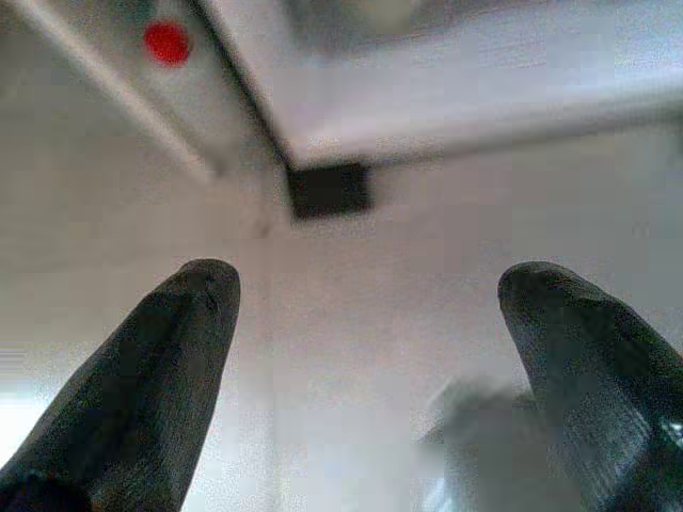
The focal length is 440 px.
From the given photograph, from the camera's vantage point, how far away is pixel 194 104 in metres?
0.469

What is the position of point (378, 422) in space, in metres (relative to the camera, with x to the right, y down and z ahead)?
(0.038, 0.197, 0.508)

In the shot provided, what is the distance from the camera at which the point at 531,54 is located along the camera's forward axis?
0.508 metres

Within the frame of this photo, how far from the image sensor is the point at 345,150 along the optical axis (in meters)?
0.536

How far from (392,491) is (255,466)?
16.4cm

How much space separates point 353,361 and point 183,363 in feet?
1.575

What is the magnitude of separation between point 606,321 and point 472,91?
49.3cm

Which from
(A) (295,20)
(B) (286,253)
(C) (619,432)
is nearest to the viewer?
(C) (619,432)

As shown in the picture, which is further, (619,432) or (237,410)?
(237,410)

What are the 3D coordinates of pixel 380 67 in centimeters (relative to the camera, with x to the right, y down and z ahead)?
(4.2, -23.0, 53.1)

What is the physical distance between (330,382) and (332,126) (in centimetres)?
31.0

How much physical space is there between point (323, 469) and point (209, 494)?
0.145m

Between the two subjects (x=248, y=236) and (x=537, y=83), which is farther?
(x=248, y=236)

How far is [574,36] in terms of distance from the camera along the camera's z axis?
50.6cm

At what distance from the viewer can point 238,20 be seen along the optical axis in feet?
1.171

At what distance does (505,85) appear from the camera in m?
0.503

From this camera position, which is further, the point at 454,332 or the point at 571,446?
the point at 454,332

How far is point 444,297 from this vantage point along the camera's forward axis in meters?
0.539

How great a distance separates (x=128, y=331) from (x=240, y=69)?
36.6 cm

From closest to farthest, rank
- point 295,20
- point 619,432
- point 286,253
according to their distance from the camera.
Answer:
point 619,432 < point 295,20 < point 286,253

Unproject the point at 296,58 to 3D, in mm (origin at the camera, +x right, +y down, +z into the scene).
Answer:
(-58, -230, 504)

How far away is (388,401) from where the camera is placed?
51.4 centimetres

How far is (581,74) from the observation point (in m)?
0.495
